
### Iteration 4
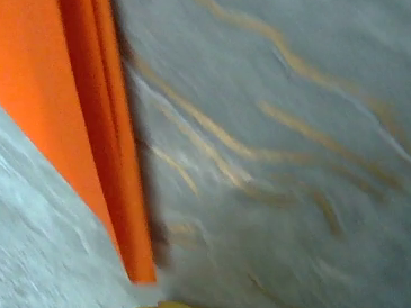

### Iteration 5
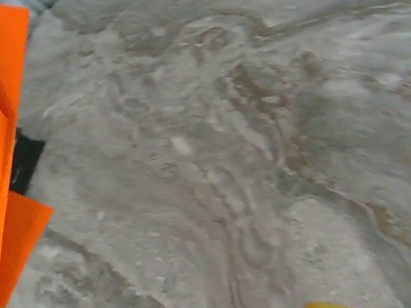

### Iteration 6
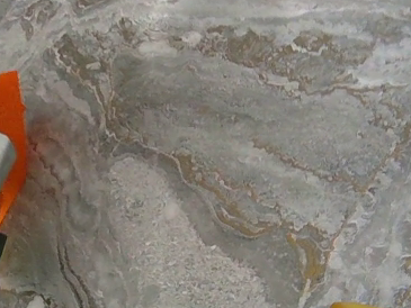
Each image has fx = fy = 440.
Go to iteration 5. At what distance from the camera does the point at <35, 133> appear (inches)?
23.7 in
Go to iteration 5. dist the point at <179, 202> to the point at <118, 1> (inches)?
14.2 in
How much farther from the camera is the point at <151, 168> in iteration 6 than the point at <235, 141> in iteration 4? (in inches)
9.4 in
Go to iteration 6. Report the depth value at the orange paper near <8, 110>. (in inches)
15.1 in
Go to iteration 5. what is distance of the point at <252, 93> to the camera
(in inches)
16.0 in
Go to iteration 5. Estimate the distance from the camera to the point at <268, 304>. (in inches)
12.3 in
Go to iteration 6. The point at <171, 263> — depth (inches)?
11.0 in
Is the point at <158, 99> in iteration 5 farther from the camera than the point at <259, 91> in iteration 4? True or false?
True
